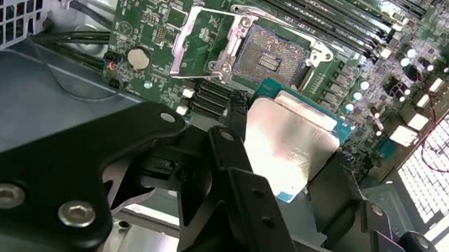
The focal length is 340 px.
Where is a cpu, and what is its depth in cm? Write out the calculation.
Location: (287, 151)
Endpoints: (250, 108), (321, 168)
Apparent size = sqrt((321 - 250)^2 + (168 - 108)^2) = 93 px
True size ≈ 4.2 cm
Depth = focal length * true size / apparent size = 340 * 4.2 / 93 = 15.4 cm
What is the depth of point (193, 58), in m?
0.32
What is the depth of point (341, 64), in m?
0.32
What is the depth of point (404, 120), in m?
0.33
